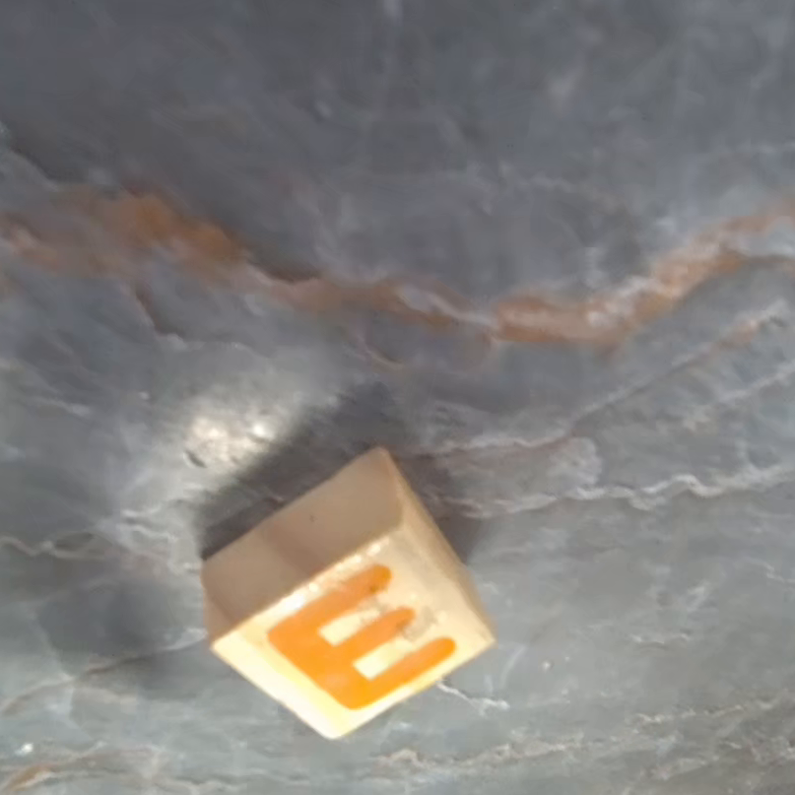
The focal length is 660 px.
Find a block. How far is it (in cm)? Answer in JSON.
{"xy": [344, 612], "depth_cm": 8.6}
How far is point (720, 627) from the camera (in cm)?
13.5
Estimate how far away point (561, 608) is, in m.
0.12
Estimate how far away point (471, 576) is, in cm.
10.7
